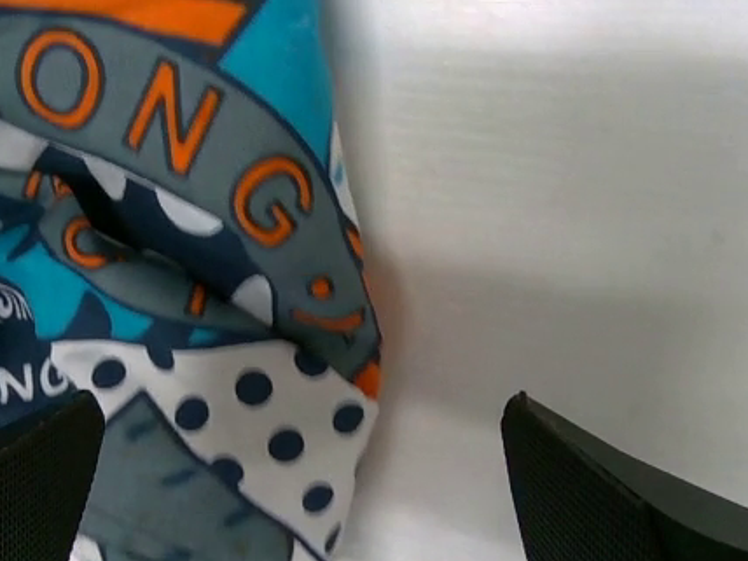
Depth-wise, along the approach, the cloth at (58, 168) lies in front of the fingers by 7 cm.
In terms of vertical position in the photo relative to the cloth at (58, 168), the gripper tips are further down.
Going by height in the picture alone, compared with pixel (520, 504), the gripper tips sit higher.
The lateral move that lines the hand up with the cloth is 7 cm left.
